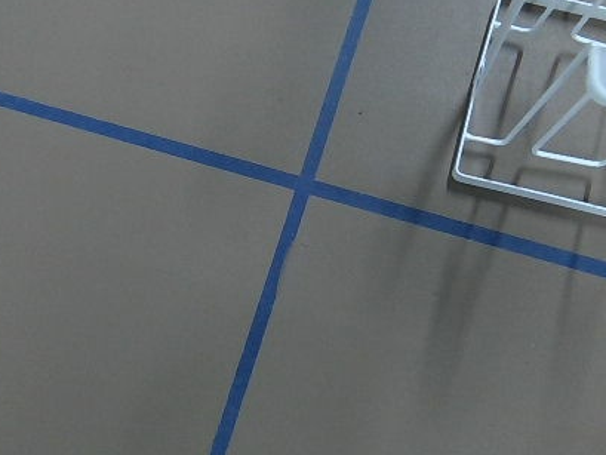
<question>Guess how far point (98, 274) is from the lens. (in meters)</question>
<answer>0.445</answer>
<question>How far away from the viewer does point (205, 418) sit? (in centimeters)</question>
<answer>42.5</answer>
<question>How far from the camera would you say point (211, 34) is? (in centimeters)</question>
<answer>46.8</answer>
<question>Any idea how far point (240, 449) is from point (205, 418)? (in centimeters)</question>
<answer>2.9</answer>
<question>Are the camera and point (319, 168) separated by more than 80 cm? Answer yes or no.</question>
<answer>no</answer>
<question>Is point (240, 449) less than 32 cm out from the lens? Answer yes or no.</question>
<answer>no</answer>
